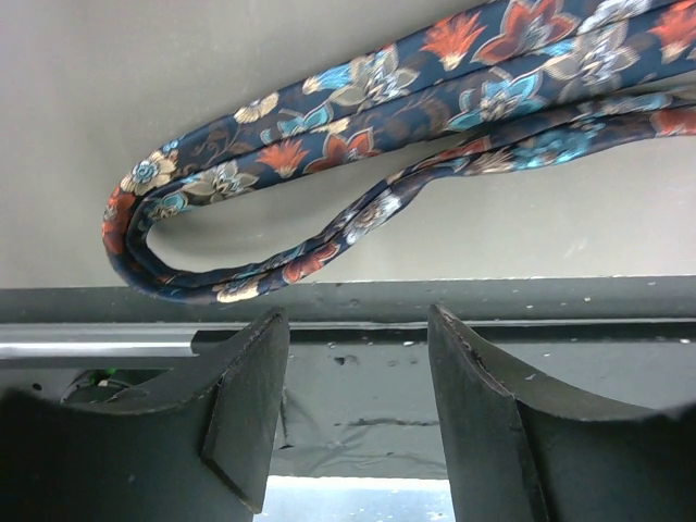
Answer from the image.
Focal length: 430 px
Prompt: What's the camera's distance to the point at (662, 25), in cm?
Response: That's 15.5 cm.

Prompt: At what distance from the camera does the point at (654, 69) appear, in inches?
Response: That's 6.4 in.

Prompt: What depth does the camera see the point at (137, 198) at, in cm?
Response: Approximately 18.4 cm.

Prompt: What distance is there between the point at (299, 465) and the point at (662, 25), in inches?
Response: It's about 11.8 in.

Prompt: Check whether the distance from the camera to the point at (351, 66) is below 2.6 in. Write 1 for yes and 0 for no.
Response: 0

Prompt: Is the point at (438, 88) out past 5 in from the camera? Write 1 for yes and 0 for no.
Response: 1

